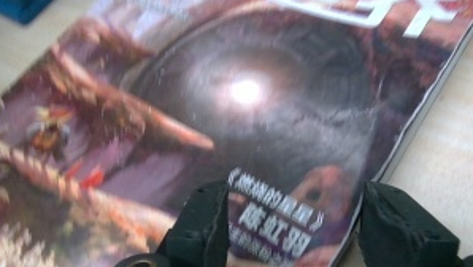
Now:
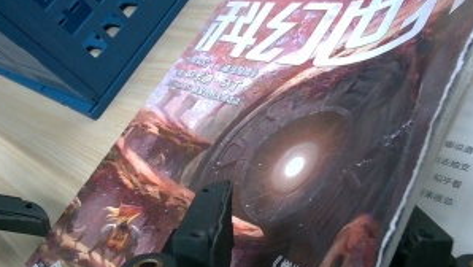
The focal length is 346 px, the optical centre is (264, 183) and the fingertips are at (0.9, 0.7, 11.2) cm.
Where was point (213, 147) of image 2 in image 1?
[157, 55]
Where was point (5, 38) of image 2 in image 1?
out of view
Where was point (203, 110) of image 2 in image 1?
[150, 21]
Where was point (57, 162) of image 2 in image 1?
out of view
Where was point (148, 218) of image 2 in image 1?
[81, 118]
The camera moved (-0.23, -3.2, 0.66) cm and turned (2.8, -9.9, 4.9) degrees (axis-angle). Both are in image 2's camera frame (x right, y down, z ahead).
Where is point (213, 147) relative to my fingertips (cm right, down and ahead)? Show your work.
In image 1: (157, 55)
Lens distortion: small
Corrected for the turn = (157, 55) rotated by (-2.8, 9.9, -4.9) degrees = (212, 85)
Shift in y = 85 − 147 = -62 px
Pixels from centre = 85 − 183 = -98 px
Depth = (focal length × move down − pixels from centre × move ahead) ÷ shift = (346 × (-3.2) − (-98) × 0.66) ÷ (-62) = (-1107.2 − (-64.68)) ÷ (-62) = -1042.52 ÷ (-62) = 16.8 cm
Right of the camera = (x − centre x) × depth ÷ focal length = (213 − 264) × 16.8 ÷ 346 = -2.5 cm
Down from the camera = (y − centre y) × depth ÷ focal length = (147 − 183) × 16.8 ÷ 346 = -1.7 cm
From the fingertips = (right, down, depth) − fingertips = (-2.5, -1.7, 16.8) − (0.9, 0.7, 11.2) = (-3.4, -2.4, 5.6) cm
If I closed now, would that point be between the fingertips? no
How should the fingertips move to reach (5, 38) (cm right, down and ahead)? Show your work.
In image 1: out of view, so can't triangulate
Depth by eye ≈ 19.1 cm
Right of the camera = (x − centre x) × depth ÷ focal length = (5 − 264) × 19.1 ÷ 346 = -14.3 cm
Down from the camera = (y − centre y) × depth ÷ focal length = (38 − 183) × 19.1 ÷ 346 = -8.0 cm
From the fingertips = (right, down, depth) − fingertips = (-14.3, -8.0, 19.1) − (0.9, 0.7, 11.2) = (-15.2, -8.7, 7.9) cm
If I closed now, would that point be between the fingertips? no
